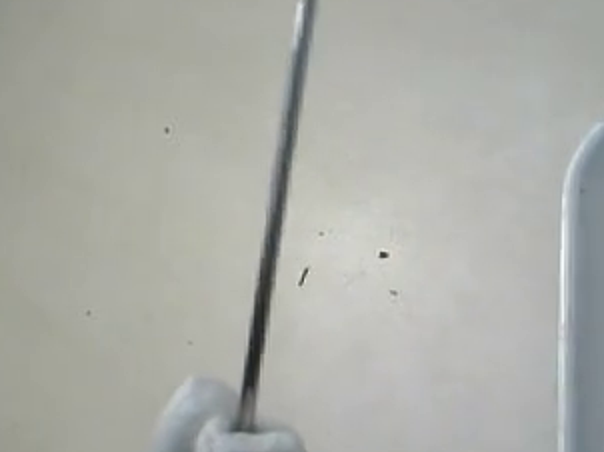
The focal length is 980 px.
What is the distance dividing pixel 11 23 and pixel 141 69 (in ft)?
0.612

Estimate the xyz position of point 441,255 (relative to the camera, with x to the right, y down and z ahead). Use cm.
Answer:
(5.0, 1.1, 36.3)

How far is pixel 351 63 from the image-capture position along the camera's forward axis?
0.425m

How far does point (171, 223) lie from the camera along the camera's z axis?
0.484 metres

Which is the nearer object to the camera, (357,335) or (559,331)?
(559,331)

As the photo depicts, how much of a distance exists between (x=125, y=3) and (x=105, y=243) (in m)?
0.148

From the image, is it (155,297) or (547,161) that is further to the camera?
(155,297)

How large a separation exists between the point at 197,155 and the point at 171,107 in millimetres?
42

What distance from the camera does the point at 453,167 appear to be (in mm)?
371

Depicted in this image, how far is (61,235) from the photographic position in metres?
0.557

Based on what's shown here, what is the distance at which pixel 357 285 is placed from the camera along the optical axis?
1.271ft

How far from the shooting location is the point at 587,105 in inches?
13.37

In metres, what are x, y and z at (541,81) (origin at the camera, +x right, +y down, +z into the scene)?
(0.083, -0.050, 0.355)

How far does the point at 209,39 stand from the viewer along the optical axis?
19.88 inches

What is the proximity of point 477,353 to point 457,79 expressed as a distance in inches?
4.21

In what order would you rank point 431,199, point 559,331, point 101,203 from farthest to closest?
point 101,203, point 431,199, point 559,331

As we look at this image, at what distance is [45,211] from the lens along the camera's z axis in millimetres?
577

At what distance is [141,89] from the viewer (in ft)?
1.765

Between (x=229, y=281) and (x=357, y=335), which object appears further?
(x=229, y=281)

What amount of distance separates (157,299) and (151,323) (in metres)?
0.012

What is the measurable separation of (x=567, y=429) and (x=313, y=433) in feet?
0.365

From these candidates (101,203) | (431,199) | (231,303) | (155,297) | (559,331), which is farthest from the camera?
(101,203)

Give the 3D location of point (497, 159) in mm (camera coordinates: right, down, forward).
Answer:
(69, -23, 358)
